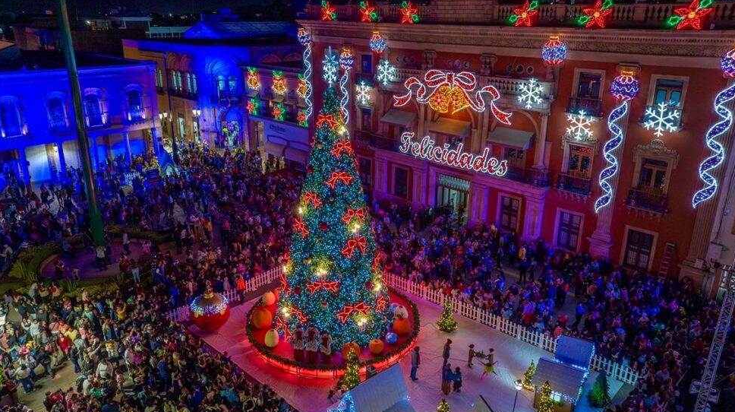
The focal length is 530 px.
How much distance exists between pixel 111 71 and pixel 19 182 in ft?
31.4

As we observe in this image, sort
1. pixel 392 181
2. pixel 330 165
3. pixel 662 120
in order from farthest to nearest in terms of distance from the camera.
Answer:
pixel 392 181
pixel 662 120
pixel 330 165

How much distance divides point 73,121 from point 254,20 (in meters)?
22.6

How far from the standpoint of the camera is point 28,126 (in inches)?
1338

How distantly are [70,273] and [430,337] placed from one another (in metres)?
15.4

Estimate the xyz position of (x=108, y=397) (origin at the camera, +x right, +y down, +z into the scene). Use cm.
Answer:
(-704, 518, 1430)

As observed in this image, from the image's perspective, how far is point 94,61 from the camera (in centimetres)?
3791

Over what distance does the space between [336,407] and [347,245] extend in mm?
4533

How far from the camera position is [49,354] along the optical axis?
16674mm

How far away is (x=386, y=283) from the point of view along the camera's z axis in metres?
22.2

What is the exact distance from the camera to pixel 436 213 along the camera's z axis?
2867cm

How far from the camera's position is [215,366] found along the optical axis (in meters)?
15.4

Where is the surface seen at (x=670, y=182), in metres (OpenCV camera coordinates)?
(11.81, -0.90, 20.75)

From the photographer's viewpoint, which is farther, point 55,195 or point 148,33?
point 148,33

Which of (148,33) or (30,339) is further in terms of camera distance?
(148,33)

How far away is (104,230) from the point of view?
25.0 metres

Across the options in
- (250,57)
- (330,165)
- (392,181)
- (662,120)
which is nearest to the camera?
(330,165)

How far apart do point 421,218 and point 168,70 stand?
29.3 meters

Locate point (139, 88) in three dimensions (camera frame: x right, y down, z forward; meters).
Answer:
(-16.60, -8.53, 38.46)

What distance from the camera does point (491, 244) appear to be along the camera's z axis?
24324 mm

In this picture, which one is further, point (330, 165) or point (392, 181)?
point (392, 181)

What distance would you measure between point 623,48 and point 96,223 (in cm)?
2291

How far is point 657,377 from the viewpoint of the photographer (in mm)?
14777
